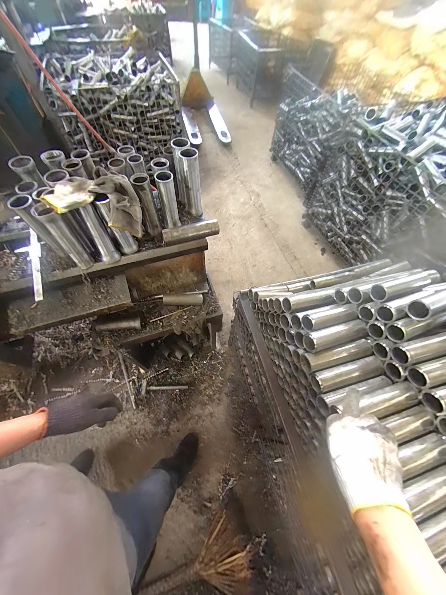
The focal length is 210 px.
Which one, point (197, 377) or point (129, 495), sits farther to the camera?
point (197, 377)

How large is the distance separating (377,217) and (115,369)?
185.0 cm

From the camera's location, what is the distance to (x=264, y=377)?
0.779 metres

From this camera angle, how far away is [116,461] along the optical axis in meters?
1.097

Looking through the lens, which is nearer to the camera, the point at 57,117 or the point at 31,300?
the point at 31,300

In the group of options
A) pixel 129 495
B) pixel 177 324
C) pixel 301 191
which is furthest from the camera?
pixel 301 191

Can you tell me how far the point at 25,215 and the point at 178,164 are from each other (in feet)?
1.432

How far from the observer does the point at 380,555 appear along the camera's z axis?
0.213 metres

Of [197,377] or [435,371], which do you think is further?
[197,377]

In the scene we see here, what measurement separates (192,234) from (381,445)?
65.8 cm

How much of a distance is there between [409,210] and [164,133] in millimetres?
1882

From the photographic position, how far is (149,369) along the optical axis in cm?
125.8

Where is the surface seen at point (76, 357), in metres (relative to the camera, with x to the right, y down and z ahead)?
(-0.880, 0.358, 1.292)

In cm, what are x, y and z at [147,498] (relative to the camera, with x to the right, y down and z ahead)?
(-21.3, 56.2, 60.3)

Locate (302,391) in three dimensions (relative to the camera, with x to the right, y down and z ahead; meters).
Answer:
(0.207, 0.244, 0.558)

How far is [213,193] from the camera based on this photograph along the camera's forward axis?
2176 mm

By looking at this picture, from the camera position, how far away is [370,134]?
3.945 ft

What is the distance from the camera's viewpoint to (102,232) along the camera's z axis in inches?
23.52

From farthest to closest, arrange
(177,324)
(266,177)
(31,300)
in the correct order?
(266,177), (177,324), (31,300)

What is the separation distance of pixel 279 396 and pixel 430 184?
48.03 inches

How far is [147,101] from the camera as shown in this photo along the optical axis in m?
1.603

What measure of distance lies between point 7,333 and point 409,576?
0.922 metres

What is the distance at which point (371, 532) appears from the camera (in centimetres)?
22.8
